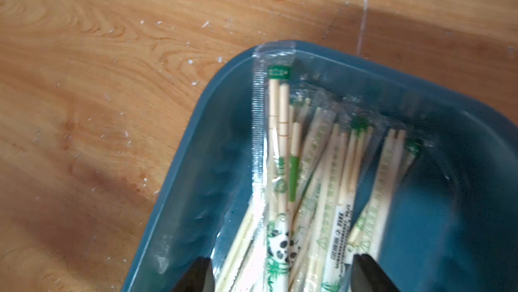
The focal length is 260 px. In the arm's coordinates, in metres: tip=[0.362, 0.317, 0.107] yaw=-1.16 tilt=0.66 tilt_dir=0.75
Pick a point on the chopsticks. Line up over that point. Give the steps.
Chopsticks: at (282, 175)
Going straight down, the gripper lands at: (314, 222)
Error right in the image: about -0.017 m
Error up in the image: about 0.028 m
Image right, in the arm's axes = (cos(yaw), sin(yaw)) = (cos(-1.16), sin(-1.16)) = (0.399, -0.917)
Image up, in the arm's axes = (-sin(yaw), cos(yaw)) = (0.917, 0.399)
Move = error right * image right + error up * image up = -0.017 * (0.399, -0.917) + 0.028 * (0.917, 0.399) = (0.019, 0.027) m
New position = tip + move = (0.362, 0.317) + (0.019, 0.027) = (0.381, 0.344) m
Distance to move = sqrt(0.019^2 + 0.027^2) = 0.033 m
Lined up already (within 0.02 m)? 0.033 >= 0.02, so no
